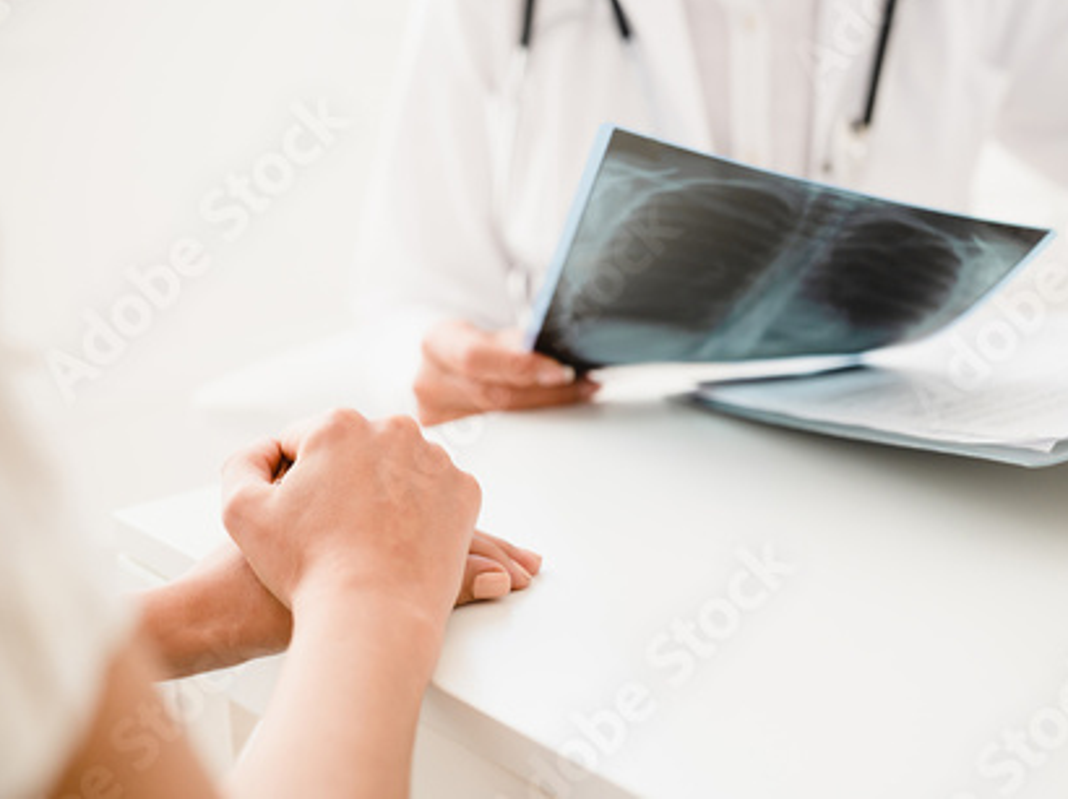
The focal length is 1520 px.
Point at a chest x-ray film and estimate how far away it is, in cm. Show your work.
Location: (754, 264)
Endpoints: (556, 264), (1019, 264)
Size in the image = 1019 − 556 = 463 px
True size ≈ 28.0 cm
Distance from the camera = focal length × true size / size in the image = 1520 × 28.0 / 463 = 91.9 cm
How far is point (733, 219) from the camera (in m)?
0.880
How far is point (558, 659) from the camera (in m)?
0.708
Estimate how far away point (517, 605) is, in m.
0.749
